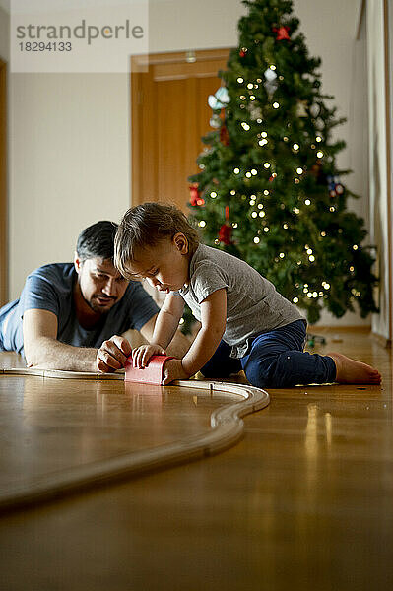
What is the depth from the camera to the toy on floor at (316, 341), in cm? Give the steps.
Edges: (306, 341), (326, 341)
Real size parallel to the image plane ≈ 10.3 cm
Apparent size = 326 − 306 = 20 px
Focal length ≈ 640 px
Distance from the camera = focal length × real size ÷ apparent size = 640 × 10.3 ÷ 20 = 329.6 cm
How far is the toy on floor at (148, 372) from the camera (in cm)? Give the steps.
Edges: (125, 381), (171, 356)
Real size parallel to the image plane ≈ 13.3 cm
Apparent size = √((171 − 125)² + (381 − 356)²) = 52 px
Distance from the camera = focal length × real size ÷ apparent size = 640 × 13.3 ÷ 52 = 163.7 cm
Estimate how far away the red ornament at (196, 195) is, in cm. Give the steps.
Edges: (190, 186), (200, 206)
Real size parallel to the image plane ≈ 12.1 cm
Apparent size = √((200 − 190)² + (206 − 186)²) = 22 px
Distance from the camera = focal length × real size ÷ apparent size = 640 × 12.1 ÷ 22 = 352.0 cm
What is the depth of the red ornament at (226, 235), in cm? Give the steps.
Edges: (226, 223), (224, 245)
Real size parallel to the image plane ≈ 11.5 cm
Apparent size = √((226 − 224)² + (245 − 223)²) = 22 px
Distance from the camera = focal length × real size ÷ apparent size = 640 × 11.5 ÷ 22 = 334.5 cm
